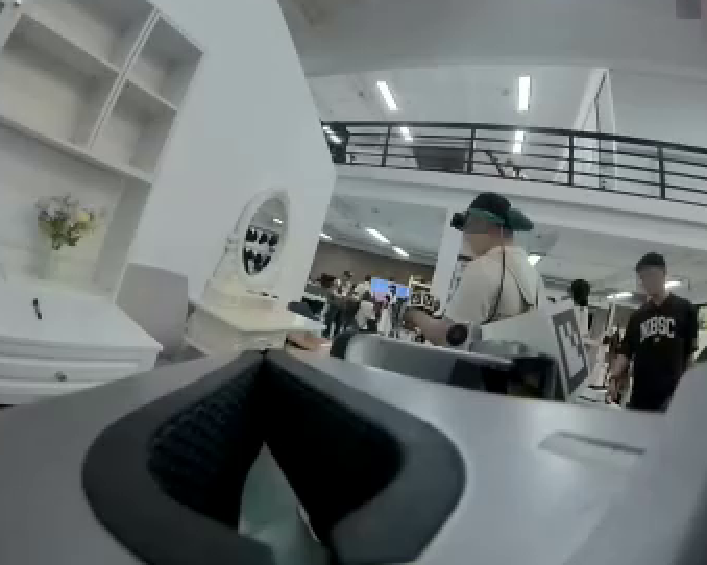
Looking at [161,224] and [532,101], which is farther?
[532,101]

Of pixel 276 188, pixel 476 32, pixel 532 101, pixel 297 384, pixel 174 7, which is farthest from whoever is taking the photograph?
pixel 532 101

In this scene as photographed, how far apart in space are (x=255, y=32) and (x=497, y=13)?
3.95m

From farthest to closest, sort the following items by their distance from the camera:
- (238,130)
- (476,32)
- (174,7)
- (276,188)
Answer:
(476,32), (276,188), (238,130), (174,7)

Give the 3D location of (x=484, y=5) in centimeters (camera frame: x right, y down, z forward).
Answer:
(209.1, -358.6, 332.3)

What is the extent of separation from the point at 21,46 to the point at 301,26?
182.32 inches

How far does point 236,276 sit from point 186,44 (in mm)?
1397

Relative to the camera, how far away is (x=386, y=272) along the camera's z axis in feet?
20.36

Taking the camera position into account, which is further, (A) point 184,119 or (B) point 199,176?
(B) point 199,176

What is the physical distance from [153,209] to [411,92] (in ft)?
16.84

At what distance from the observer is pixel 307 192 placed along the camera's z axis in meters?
2.49

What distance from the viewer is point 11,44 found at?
1.466ft

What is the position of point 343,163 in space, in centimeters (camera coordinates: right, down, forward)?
(-12.0, -196.5, 506.0)

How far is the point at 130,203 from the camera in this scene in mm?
1043

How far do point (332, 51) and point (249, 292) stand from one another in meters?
4.41

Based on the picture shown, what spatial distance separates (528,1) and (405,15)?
175.8cm

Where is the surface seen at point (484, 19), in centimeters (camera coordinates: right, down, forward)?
(211.8, -349.0, 351.7)

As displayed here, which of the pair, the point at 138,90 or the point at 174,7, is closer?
the point at 138,90

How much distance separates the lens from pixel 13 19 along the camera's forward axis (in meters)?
0.33

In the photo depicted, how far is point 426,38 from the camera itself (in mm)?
3871

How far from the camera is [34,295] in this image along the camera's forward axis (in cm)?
68.9

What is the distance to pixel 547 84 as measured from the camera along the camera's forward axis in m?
4.24

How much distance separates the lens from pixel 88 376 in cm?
67.1
